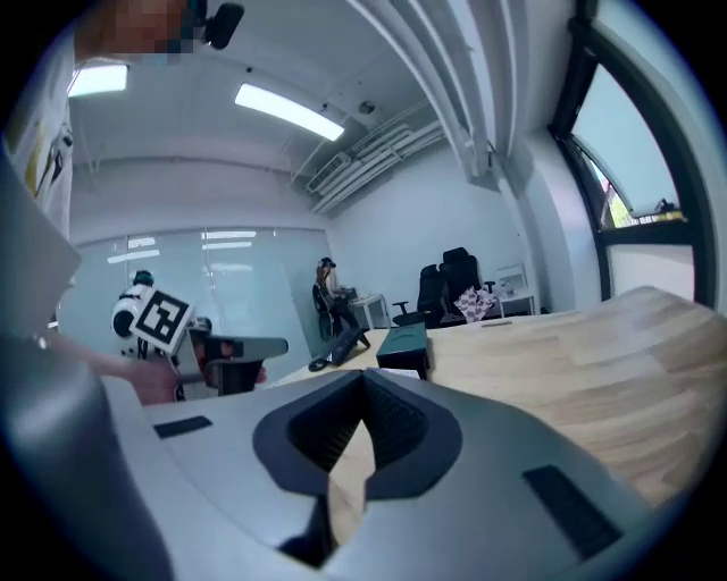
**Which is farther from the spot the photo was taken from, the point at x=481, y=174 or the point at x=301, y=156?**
the point at x=301, y=156

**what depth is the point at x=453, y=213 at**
approx. 224 cm

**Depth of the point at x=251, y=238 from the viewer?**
approx. 245 cm

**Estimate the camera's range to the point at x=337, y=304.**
approx. 265 cm

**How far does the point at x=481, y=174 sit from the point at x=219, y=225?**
approx. 381 cm

